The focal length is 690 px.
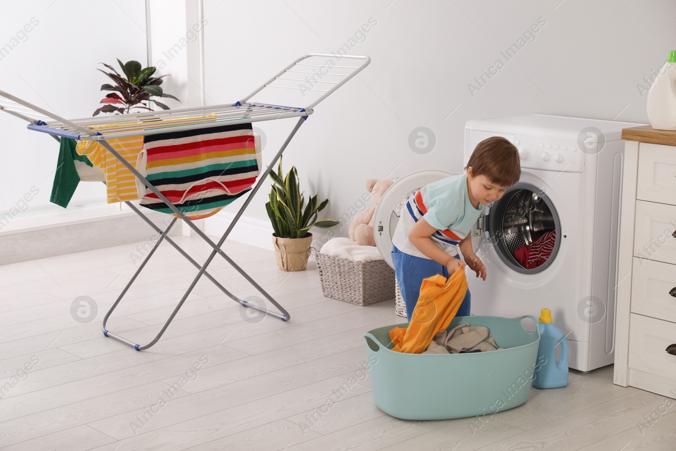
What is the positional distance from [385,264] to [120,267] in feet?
4.90

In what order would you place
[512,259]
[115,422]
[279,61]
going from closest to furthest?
[115,422] → [512,259] → [279,61]

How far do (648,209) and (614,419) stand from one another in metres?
0.63

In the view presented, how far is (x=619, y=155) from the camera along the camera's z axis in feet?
7.32

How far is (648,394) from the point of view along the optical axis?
217cm

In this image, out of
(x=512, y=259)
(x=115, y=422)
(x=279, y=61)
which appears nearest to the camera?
(x=115, y=422)

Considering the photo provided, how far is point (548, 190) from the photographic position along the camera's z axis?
2277mm

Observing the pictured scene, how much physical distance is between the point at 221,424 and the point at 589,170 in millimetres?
1365

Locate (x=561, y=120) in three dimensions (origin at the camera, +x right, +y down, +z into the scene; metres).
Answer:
(0.80, -0.38, 2.47)

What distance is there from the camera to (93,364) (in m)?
2.46

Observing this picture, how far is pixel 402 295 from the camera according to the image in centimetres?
236

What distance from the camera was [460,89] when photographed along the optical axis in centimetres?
294

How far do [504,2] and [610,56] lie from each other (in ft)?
1.64

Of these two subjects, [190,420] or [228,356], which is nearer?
[190,420]

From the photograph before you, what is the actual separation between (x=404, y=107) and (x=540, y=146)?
102cm

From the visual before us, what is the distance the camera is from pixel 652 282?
2.11m

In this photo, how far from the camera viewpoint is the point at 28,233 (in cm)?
379

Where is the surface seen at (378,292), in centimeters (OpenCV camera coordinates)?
(18, 30, 309)

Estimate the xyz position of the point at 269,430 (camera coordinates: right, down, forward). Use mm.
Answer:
(-197, 587, 1983)

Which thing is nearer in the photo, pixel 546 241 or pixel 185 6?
pixel 546 241

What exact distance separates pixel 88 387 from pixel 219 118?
3.47 feet

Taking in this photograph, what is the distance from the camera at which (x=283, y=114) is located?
2.51 meters

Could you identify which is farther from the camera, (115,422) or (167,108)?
(167,108)
